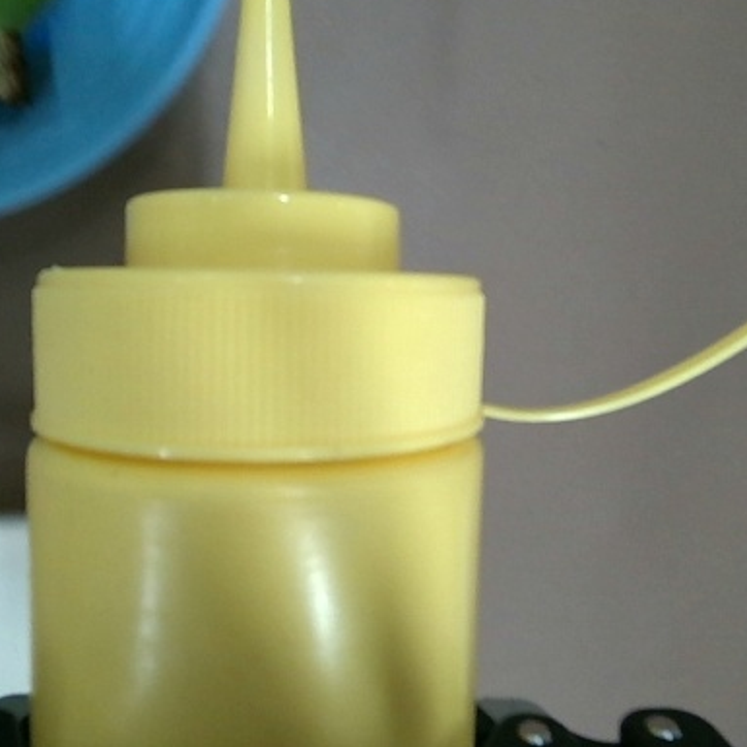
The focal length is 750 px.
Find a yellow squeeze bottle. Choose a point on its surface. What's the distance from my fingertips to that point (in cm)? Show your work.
Where the fingertips would meet: at (283, 650), depth ~ 16.4 cm
Yellow squeeze bottle: at (253, 505), depth ~ 7.2 cm
Forward = object depth - fingertip depth = 7.2 - 16.4 = -9.2 cm
Right of the fingertips ~ 0.3 cm
Down from the fingertips ~ -4.8 cm
Distance = sqrt(forward**2 + right**2 + down**2) = sqrt((-9.2)**2 + 0.3**2 + (-4.8)**2) = 10.4 cm
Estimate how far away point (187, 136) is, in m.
0.24
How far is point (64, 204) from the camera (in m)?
0.24
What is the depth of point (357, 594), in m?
0.08
